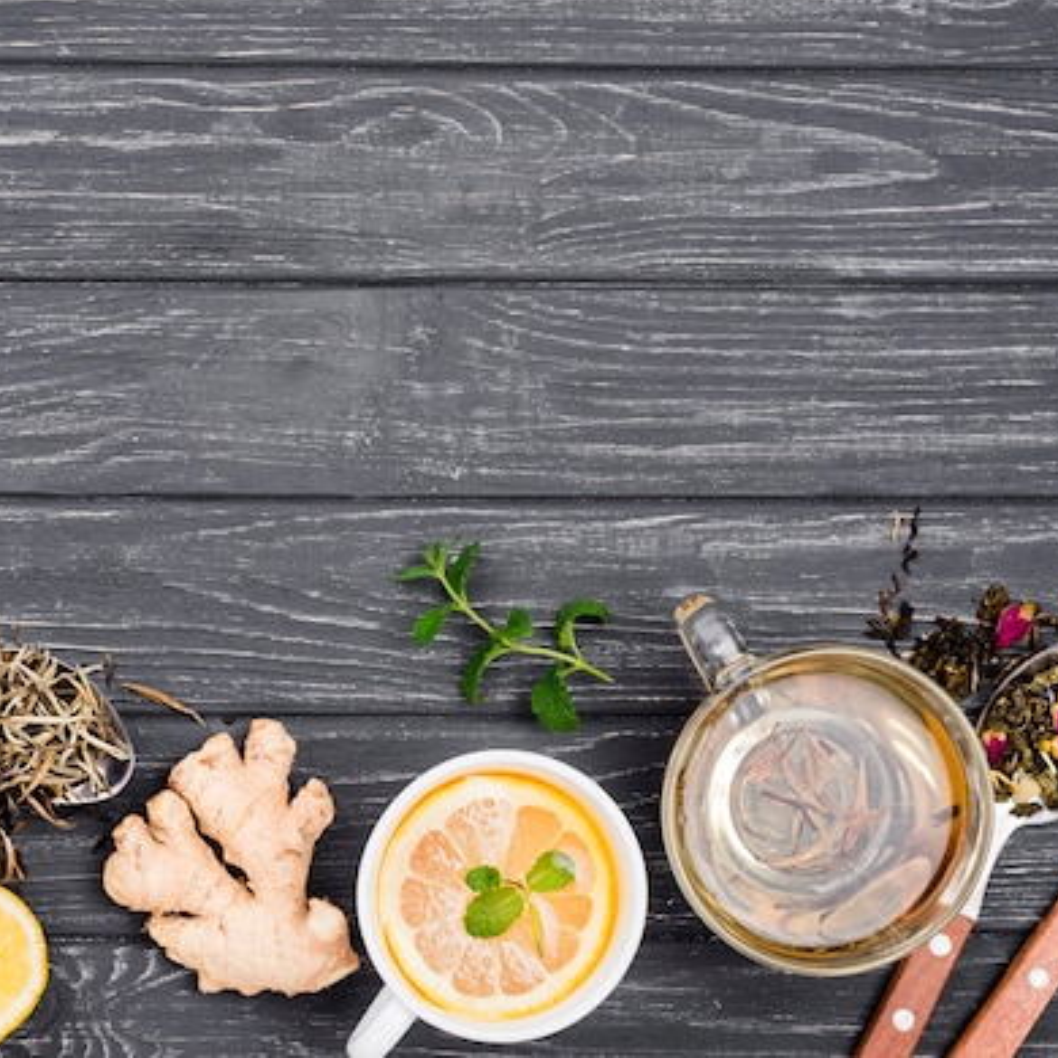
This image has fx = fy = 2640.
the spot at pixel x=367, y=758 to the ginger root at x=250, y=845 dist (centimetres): 5.2
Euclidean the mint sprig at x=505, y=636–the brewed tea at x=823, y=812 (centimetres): 12.1
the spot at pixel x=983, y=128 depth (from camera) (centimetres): 91.6
